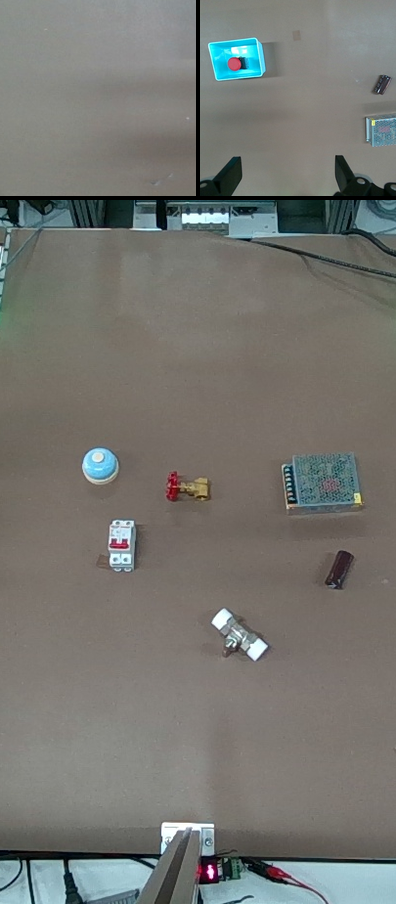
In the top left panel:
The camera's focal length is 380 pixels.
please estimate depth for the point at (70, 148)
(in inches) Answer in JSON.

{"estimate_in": 22.7}

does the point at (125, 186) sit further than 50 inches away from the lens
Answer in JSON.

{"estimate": false}

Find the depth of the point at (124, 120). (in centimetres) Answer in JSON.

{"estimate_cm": 55.0}

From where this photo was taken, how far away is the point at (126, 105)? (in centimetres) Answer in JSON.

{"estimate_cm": 54.5}

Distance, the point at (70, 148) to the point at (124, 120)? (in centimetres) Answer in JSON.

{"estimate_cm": 9.2}

